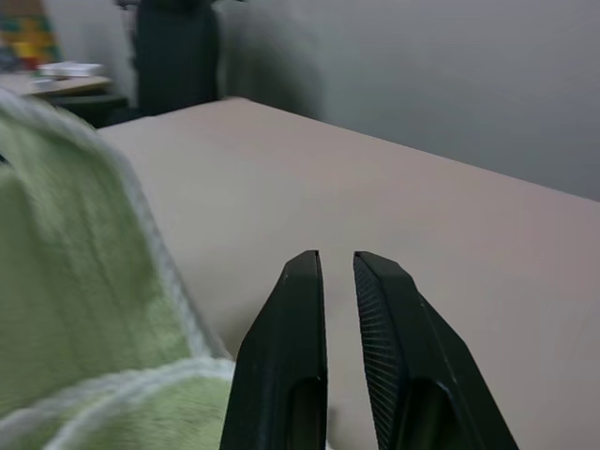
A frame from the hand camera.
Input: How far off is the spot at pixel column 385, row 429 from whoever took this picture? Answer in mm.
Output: 65 mm
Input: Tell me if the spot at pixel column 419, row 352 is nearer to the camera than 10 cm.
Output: Yes
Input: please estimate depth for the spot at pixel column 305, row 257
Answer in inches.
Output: 3.5 in
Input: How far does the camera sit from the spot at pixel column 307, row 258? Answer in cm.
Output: 8.8 cm
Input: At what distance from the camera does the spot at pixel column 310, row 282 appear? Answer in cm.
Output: 7.5 cm
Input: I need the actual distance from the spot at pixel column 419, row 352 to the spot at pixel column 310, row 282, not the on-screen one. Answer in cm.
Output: 2.4 cm
